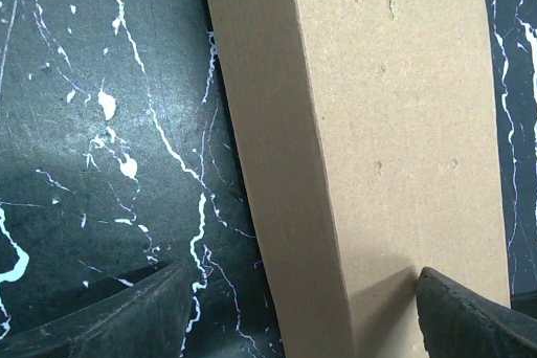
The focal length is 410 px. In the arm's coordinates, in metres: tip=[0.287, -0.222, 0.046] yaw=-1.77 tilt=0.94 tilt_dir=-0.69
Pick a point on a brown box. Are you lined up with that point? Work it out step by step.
Brown box: pixel (357, 70)
Where the gripper would land if lowered straight down: (301, 276)
Gap right in the image ≈ 0.007 m
Gap up in the image ≈ 0.069 m
Image right, in the arm's axes = (cos(yaw), sin(yaw)) = (cos(-1.77), sin(-1.77)) = (-0.198, -0.980)
Image up, in the arm's axes = (-sin(yaw), cos(yaw)) = (0.980, -0.198)
Move = gap right × image right + gap up × image up = 0.007 × (-0.198, -0.980) + 0.069 × (0.980, -0.198) = (0.066, -0.021) m
Goal = tip + move = (0.287, -0.222) + (0.066, -0.021) = (0.353, -0.243) m
Distance to move = √(0.066² + (-0.021)²) = 0.069 m
Lined up (within 0.02 m)? 0.069 ≥ 0.02, so no
